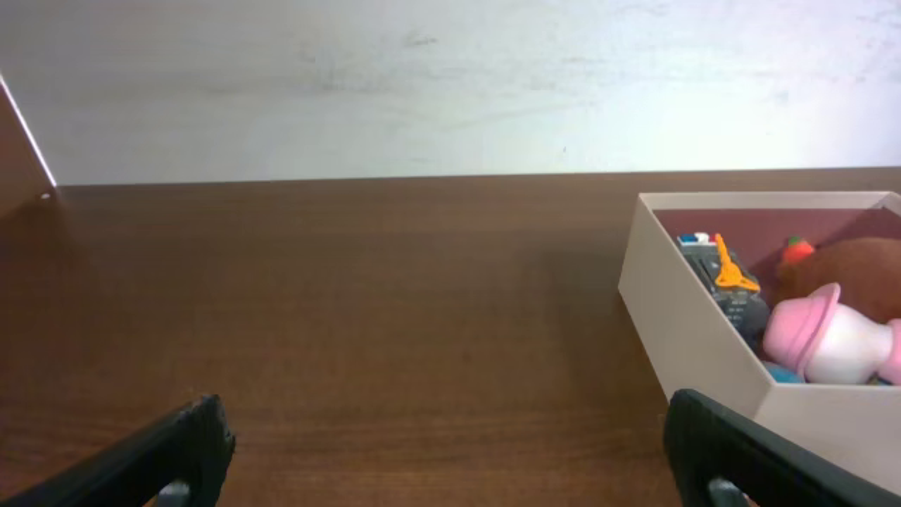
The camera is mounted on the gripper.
Is the pink duck toy leftward or rightward of the gripper?

right

How far forward of the tool tip is the pink duck toy, along the tool axis, in cm?

around 12.6 cm

